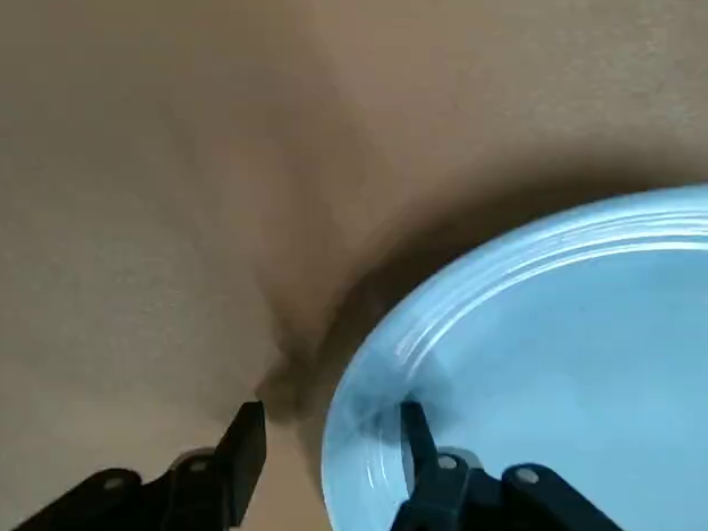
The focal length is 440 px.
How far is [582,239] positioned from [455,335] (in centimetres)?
4.6

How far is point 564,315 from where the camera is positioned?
132 millimetres

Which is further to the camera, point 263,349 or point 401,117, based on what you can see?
point 263,349

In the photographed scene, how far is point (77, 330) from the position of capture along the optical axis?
14.5cm

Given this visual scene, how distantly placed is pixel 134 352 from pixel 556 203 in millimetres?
140

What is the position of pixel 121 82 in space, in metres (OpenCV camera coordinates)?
(-0.060, -0.048, 0.114)

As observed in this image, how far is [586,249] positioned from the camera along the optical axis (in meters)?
0.123

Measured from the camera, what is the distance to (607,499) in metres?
0.151

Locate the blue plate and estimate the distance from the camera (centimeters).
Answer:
(561, 354), 13.6 centimeters

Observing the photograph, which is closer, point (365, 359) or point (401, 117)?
point (401, 117)

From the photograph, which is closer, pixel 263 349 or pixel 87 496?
pixel 87 496

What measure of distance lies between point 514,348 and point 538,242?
36mm

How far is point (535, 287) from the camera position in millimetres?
129

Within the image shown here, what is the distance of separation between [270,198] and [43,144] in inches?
2.53

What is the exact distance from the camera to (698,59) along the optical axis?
0.340 ft

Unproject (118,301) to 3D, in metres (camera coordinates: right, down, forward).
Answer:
(-0.075, 0.012, 0.139)

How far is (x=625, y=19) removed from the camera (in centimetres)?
10.1

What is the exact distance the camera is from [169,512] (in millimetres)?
83
